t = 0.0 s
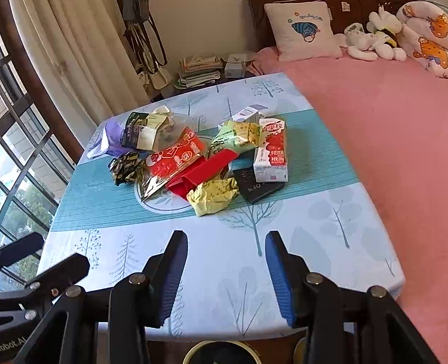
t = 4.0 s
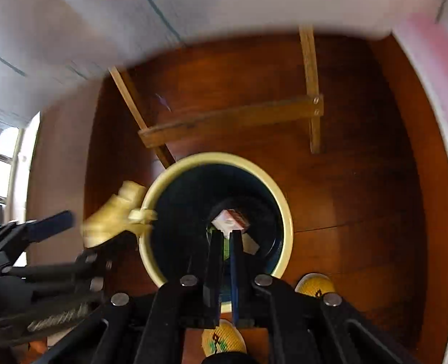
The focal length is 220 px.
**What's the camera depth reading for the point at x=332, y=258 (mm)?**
I'd estimate 498 millimeters.

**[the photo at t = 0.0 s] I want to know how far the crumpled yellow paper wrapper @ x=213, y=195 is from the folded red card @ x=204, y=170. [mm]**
Around 48 millimeters.

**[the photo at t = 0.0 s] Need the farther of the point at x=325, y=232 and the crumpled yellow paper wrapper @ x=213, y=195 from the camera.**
The crumpled yellow paper wrapper @ x=213, y=195, it's more distant.

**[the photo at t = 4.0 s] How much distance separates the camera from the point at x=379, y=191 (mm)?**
It's 490 millimeters away.

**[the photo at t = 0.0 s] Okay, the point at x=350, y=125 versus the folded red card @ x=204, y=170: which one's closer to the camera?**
The folded red card @ x=204, y=170 is nearer.

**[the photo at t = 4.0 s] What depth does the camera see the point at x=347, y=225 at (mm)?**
The point at x=347, y=225 sits about 501 millimeters away.

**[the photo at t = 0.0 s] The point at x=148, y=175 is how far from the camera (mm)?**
Depth: 452 millimeters.

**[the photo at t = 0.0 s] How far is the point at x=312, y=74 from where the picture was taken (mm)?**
About 933 millimeters from the camera.

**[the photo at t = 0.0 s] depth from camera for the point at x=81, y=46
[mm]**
The camera is 629 millimeters from the point at x=81, y=46.

